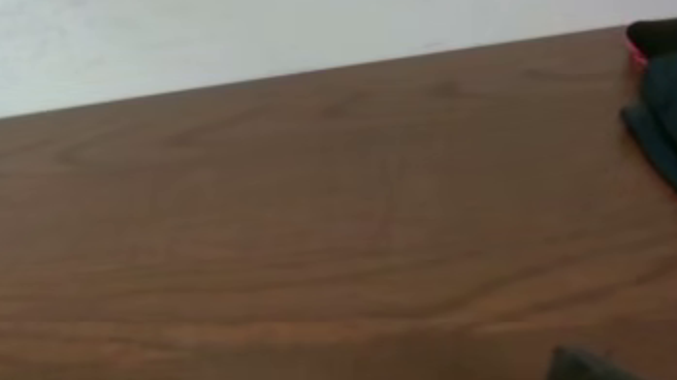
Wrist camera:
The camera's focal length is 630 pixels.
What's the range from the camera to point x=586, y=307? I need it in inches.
13.1 in
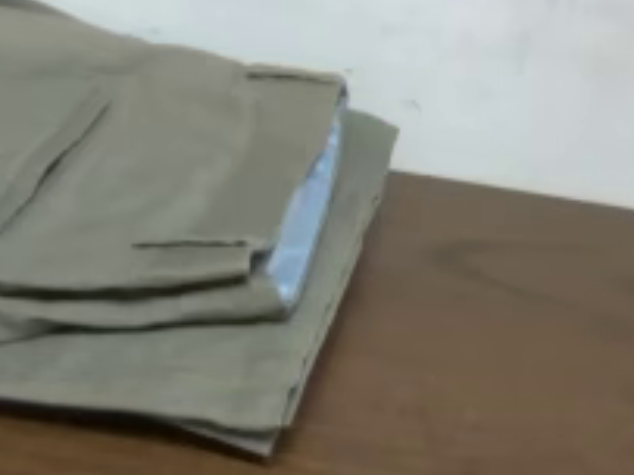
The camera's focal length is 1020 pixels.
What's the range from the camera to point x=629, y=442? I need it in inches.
16.0 in
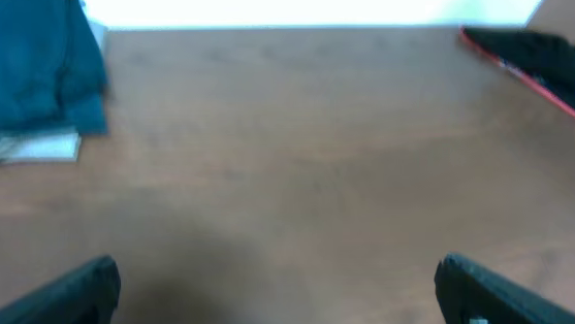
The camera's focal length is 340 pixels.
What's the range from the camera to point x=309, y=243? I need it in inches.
12.4 in
